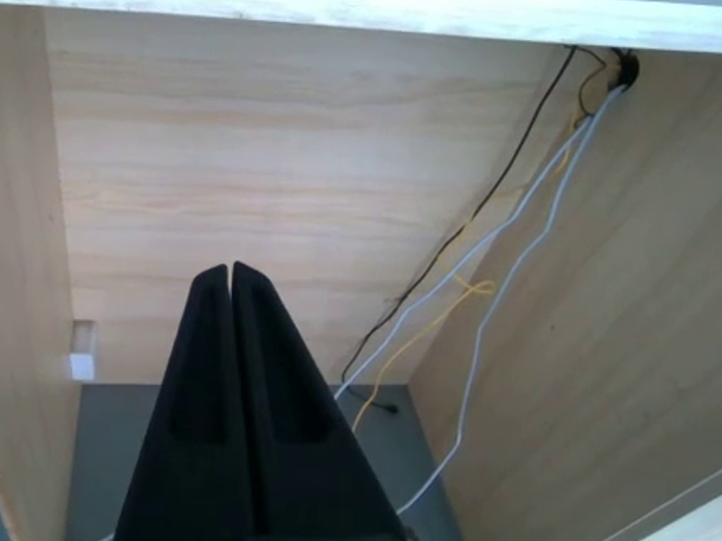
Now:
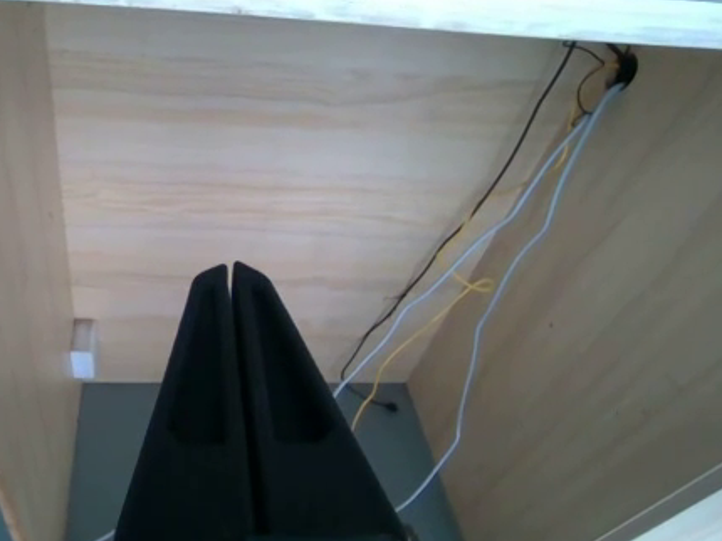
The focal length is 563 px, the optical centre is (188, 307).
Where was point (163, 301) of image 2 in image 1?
[163, 303]
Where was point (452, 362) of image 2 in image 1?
[453, 364]
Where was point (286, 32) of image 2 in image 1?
[286, 34]
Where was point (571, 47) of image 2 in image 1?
[573, 49]
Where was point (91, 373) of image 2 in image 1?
[91, 375]
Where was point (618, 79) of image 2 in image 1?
[620, 81]
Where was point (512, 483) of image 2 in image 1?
[514, 485]
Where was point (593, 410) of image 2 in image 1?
[595, 413]
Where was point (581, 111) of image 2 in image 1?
[583, 113]
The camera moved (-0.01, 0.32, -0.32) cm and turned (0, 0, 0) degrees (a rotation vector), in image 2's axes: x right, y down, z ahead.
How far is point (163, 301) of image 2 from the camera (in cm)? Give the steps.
Match in image 1: (163, 303)
Lens distortion: small
Without the rotation = (163, 303) rotated by (0, 0, 0) degrees = (163, 303)
Shift in y = 303 - 301 = 2 px, too small to triangulate
Depth by eye ~ 104.1 cm
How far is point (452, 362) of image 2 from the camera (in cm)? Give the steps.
Match in image 1: (453, 364)
Lens distortion: small
Without the rotation = (453, 364) rotated by (0, 0, 0) degrees = (453, 364)
Shift in y = 364 - 362 = 2 px, too small to triangulate
Depth by eye ~ 108.8 cm
